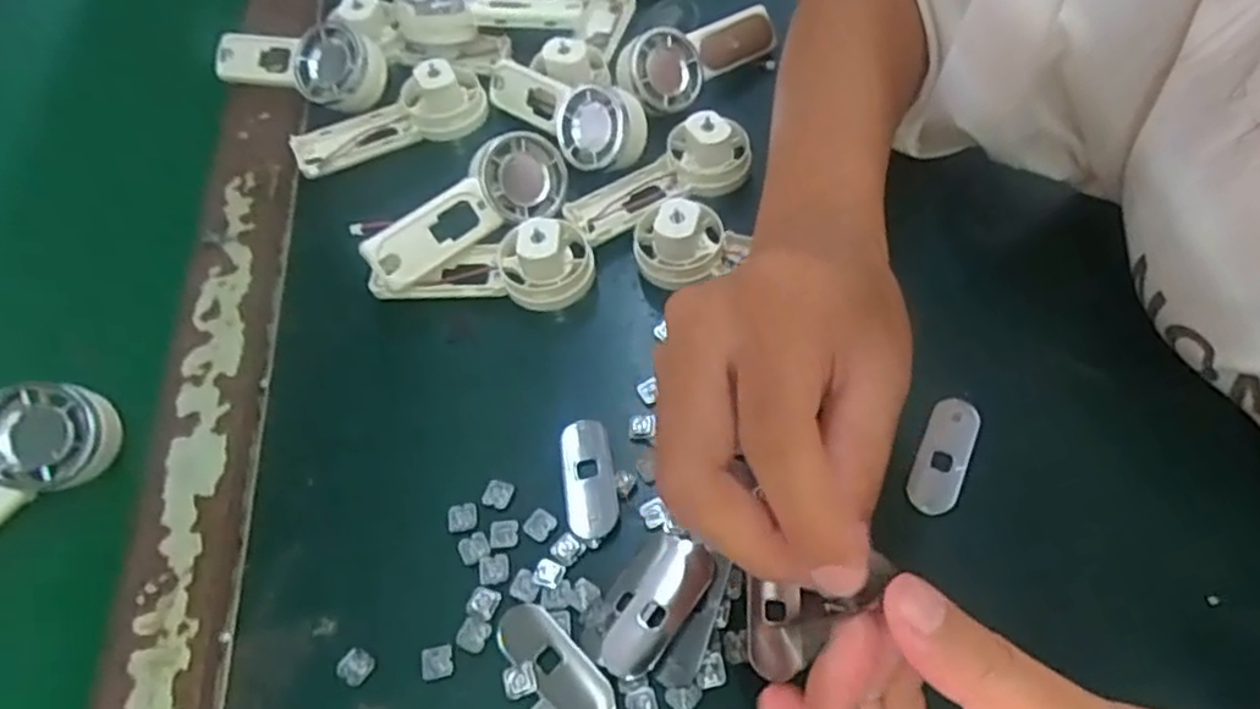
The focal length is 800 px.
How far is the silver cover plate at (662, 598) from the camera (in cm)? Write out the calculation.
Opposite edges: (694, 541), (604, 669)
Actual size ≈ 5.4 cm
Apparent size = √((694 - 604)² + (669 - 541)²) = 156 px
Depth = focal length × actual size / apparent size = 800 × 5.4 / 156 = 27.7 cm
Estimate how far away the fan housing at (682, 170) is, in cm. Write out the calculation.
Opposite edges: (587, 242), (744, 129)
Actual size ≈ 8.9 cm
Apparent size = √((744 - 587)² + (242 - 129)²) = 193 px
Depth = focal length × actual size / apparent size = 800 × 8.9 / 193 = 36.9 cm
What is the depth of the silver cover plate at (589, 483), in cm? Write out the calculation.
Opposite edges: (584, 420), (595, 546)
Actual size ≈ 4.8 cm
Apparent size = √((595 - 584)² + (546 - 420)²) = 126 px
Depth = focal length × actual size / apparent size = 800 × 4.8 / 126 = 30.5 cm
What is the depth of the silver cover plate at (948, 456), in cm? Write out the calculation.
Opposite edges: (961, 399), (924, 515)
Actual size ≈ 4.7 cm
Apparent size = √((961 - 924)² + (515 - 399)²) = 122 px
Depth = focal length × actual size / apparent size = 800 × 4.7 / 122 = 30.8 cm
